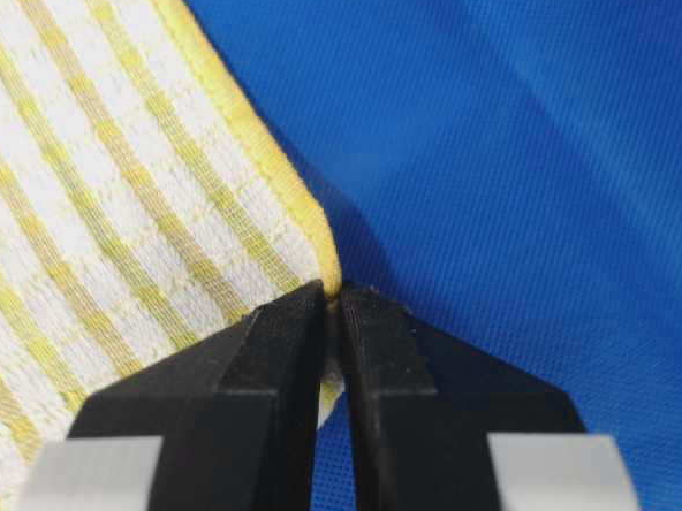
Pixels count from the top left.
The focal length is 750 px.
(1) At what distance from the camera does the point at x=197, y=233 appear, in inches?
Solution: About 6.6in
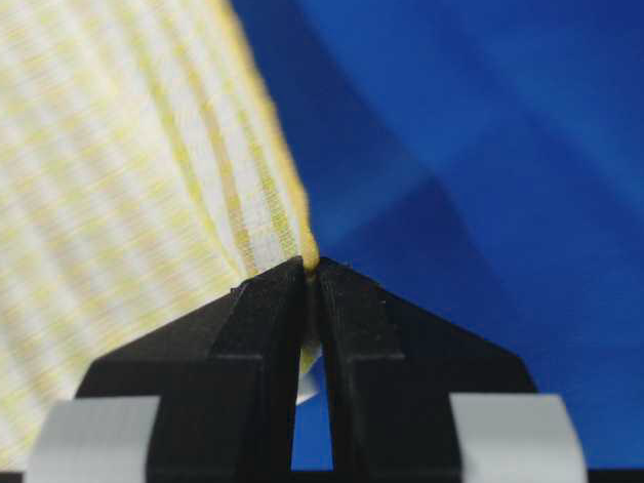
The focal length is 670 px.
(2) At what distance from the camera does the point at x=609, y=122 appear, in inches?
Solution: About 8.5in
